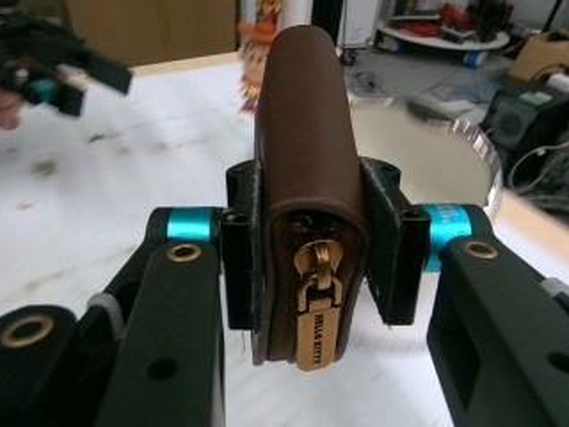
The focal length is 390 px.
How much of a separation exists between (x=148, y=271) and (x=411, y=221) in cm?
5.4

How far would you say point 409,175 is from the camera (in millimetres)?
265

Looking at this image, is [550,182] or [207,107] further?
[550,182]

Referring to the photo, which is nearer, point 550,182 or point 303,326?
point 303,326

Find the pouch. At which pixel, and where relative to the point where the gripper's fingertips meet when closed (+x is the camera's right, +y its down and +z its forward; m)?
(306, 152), offset (-0.001, -0.023, -0.007)

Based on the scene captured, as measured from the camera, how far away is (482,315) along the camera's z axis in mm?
60

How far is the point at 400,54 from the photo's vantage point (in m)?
2.627

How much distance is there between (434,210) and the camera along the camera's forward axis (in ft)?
0.297

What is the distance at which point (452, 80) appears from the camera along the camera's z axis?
2.331 m

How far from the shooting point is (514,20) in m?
2.805

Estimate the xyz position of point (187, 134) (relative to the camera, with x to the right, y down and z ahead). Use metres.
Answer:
(-0.107, -0.088, 0.426)

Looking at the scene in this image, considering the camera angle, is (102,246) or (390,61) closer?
(102,246)

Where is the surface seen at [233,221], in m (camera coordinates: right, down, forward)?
(-0.011, 0.002, 0.084)

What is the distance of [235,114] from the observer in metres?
0.469

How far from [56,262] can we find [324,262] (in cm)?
25.4

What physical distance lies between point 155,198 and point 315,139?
26.1cm

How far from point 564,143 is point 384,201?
1.656 meters

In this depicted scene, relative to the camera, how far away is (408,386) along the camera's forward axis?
226 mm
